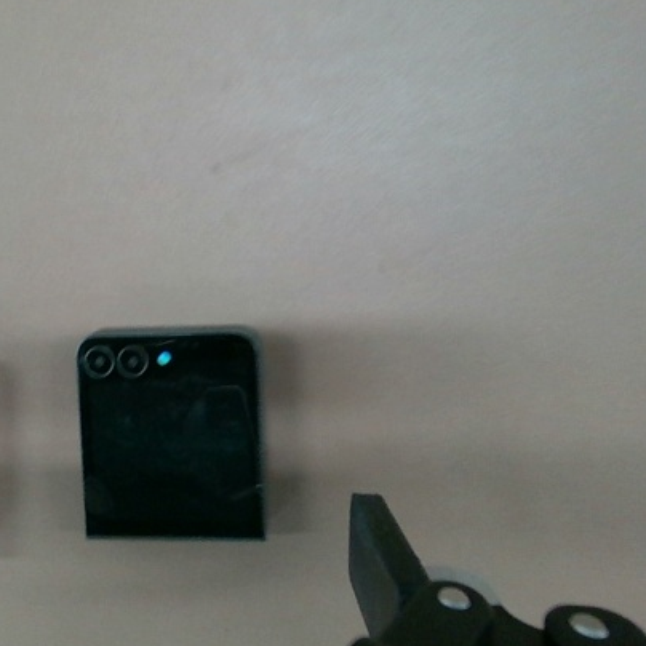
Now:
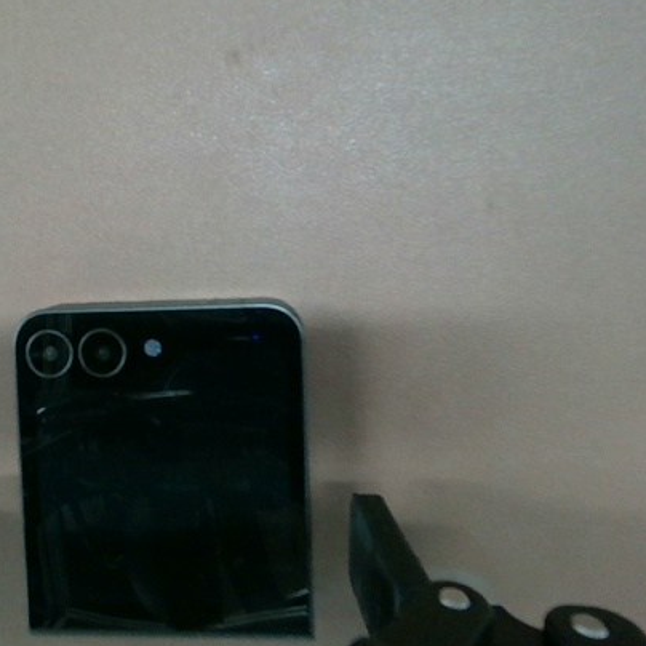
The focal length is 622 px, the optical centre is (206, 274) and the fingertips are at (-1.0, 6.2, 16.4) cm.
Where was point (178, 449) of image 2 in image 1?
[180, 422]
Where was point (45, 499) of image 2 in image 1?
[97, 454]
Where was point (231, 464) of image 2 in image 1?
[213, 431]
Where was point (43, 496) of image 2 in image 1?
[96, 452]
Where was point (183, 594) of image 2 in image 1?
[184, 513]
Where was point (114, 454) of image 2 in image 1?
[140, 425]
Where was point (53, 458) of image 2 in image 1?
[102, 428]
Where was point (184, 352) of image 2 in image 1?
[184, 360]
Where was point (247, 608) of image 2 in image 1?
[224, 521]
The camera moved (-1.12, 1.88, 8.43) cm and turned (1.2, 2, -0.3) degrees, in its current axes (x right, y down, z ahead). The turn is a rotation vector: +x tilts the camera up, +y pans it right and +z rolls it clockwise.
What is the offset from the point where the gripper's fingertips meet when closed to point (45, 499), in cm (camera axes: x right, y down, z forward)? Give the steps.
Same point in image 1: (97, 454)
Lens distortion: small
Corrected for the turn = (97, 454) rotated by (-1.2, -2, 0.3) degrees = (73, 469)
Parallax in y = 469 - 499 = -30 px
Pixels from centre = 469 - 274 = 195 px
Depth = (focal length * move down - pixels from centre * move ahead) / parallax = (622 * 1.88 - 195 * 8.43) / (-30) = (1169.36 - 1643.85) / (-30) = -474.49 / (-30) = 15.8 cm
Right of the camera = (x - centre x) * depth / focal length = (45 - 206) * 15.8 / 622 = -4.1 cm
Down from the camera = (y - centre y) * depth / focal length = (499 - 274) * 15.8 / 622 = 5.7 cm
From the fingertips = (right, down, depth) - fingertips = (-4.1, 5.7, 15.8) - (-1.0, 6.2, 16.4) = (-3.1, -0.5, -0.6) cm
Is that point where the fingertips would close? maybe
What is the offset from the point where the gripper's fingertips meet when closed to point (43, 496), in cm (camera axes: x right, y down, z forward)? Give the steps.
Same point in image 1: (96, 452)
Lens distortion: small
Corrected for the turn = (96, 452) rotated by (-1.2, -2, 0.3) degrees = (72, 467)
Parallax in x = 72 - 43 = 29 px
Pixels from centre = 72 - 206 = -134 px
Depth = (focal length * move right - pixels from centre * move ahead) / parallax = (622 * (-1.12) - (-134) * 8.43) / 29 = (-696.64 - (-1129.62)) / 29 = 432.98 / 29 = 14.9 cm
Right of the camera = (x - centre x) * depth / focal length = (43 - 206) * 14.9 / 622 = -3.9 cm
Down from the camera = (y - centre y) * depth / focal length = (496 - 274) * 14.9 / 622 = 5.3 cm
From the fingertips = (right, down, depth) - fingertips = (-3.9, 5.3, 14.9) - (-1.0, 6.2, 16.4) = (-2.9, -0.9, -1.5) cm
Is that point where the fingertips would close? maybe
